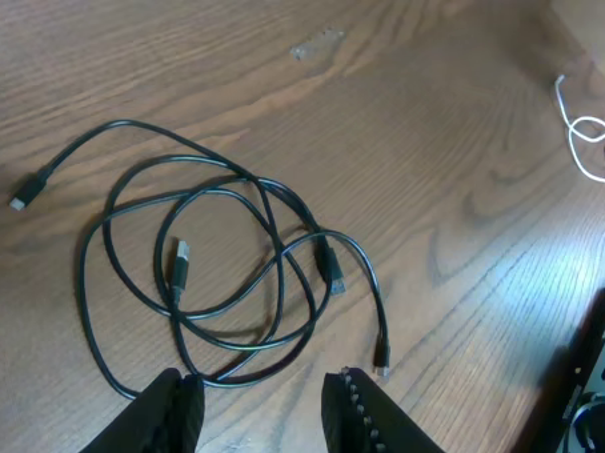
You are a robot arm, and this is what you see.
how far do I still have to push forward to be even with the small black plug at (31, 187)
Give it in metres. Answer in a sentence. Along the gripper's pointing direction, the small black plug at (31, 187) lies ahead of the fingertips by 0.202 m.
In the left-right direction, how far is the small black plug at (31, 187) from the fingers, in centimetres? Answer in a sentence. Compared with the fingertips, the small black plug at (31, 187) sits off to the side by 15.5 cm left.
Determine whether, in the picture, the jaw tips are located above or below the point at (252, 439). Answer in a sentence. The jaw tips appear above the point at (252, 439) in the picture.
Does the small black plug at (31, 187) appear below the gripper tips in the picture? No.
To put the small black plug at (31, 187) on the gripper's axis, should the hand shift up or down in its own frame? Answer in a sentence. In the gripper's frame, pointing straight at the small black plug at (31, 187) requires the gripper to move down.
